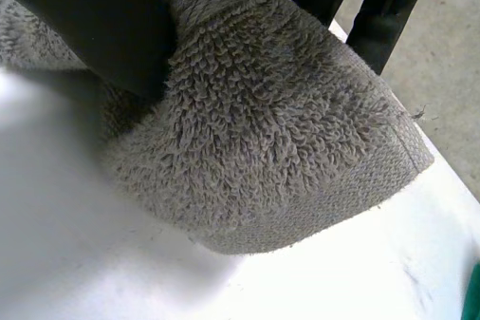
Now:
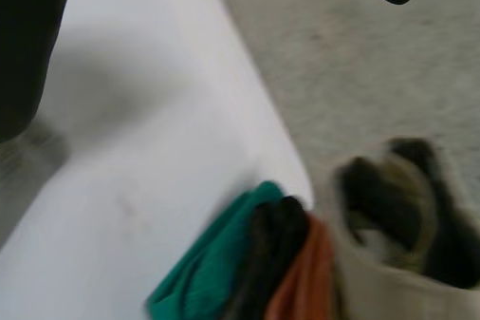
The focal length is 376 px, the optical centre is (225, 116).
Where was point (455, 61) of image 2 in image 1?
out of view
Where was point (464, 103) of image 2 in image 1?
out of view
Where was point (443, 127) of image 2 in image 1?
out of view
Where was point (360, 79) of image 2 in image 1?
out of view
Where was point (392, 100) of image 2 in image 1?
out of view
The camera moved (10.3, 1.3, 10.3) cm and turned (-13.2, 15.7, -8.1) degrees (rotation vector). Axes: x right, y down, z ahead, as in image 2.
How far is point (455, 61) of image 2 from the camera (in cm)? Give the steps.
In image 1: out of view, so can't triangulate
Depth by eye ≈ 50.5 cm
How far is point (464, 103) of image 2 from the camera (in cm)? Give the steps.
In image 1: out of view, so can't triangulate
Depth by eye ≈ 52.2 cm
